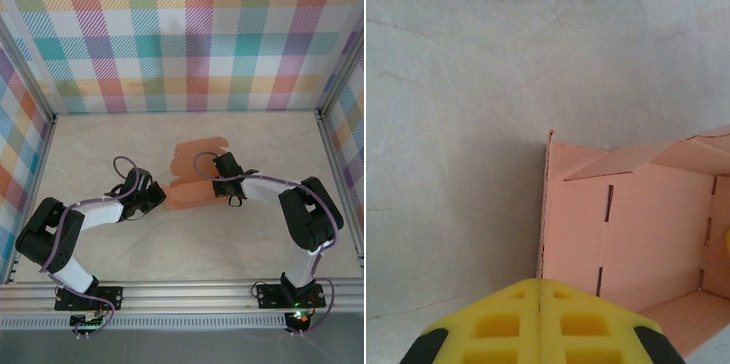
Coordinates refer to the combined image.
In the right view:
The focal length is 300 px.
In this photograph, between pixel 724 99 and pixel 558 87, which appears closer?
pixel 558 87

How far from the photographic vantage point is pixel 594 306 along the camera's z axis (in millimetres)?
72

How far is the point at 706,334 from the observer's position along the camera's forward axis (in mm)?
186

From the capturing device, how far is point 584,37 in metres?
0.143

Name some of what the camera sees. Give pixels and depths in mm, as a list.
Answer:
- box floor (655,228): 196 mm
- upright end wall (547,205): 130 mm

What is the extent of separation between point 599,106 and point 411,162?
9.8 centimetres

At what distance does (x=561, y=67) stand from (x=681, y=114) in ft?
0.392

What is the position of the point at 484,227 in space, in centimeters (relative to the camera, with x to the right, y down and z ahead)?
(-2.5, 1.8, 11.5)

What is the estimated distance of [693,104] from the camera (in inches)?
8.87

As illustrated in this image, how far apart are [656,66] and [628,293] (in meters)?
0.142

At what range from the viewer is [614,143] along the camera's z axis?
0.166 metres

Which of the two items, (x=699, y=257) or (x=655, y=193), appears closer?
(x=655, y=193)

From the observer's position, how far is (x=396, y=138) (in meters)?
0.091

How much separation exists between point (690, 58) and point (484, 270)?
0.204m

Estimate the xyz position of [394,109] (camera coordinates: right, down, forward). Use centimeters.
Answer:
(-4.8, -2.3, 9.0)

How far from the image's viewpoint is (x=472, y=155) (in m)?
0.109

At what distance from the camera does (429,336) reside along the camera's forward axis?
0.060 meters

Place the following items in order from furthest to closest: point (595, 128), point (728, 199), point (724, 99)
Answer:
point (724, 99) > point (728, 199) > point (595, 128)
